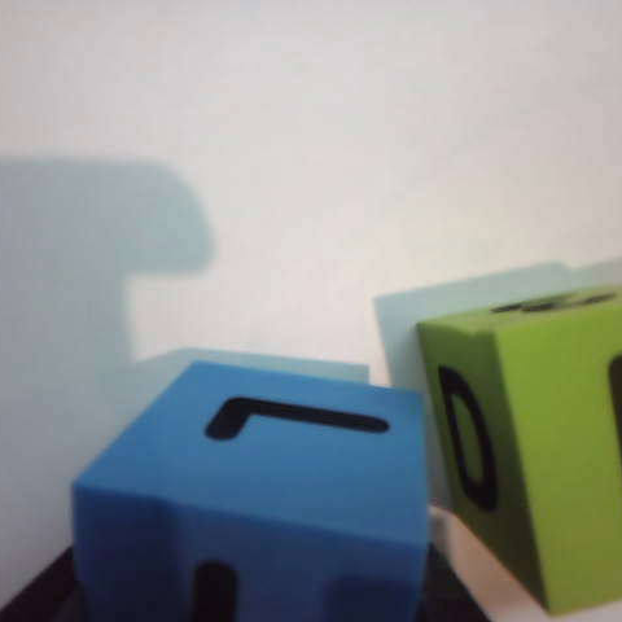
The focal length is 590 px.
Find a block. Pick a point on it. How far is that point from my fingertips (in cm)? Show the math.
Where the fingertips would meet: pixel (255, 548), depth ≈ 9.5 cm
Block: pixel (263, 495), depth ≈ 7.5 cm
Ahead = object depth − fingertip depth = 7.5 − 9.5 = -2.0 cm
Right of the fingertips ≈ 0.3 cm
Down from the fingertips ≈ -1.5 cm
Total distance = √(ahead² + right² + down²) = √((-2.0)² + 0.3² + (-1.5)²) = 2.5 cm
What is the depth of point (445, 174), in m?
0.149
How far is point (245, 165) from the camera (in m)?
0.144
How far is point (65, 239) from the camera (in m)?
0.140
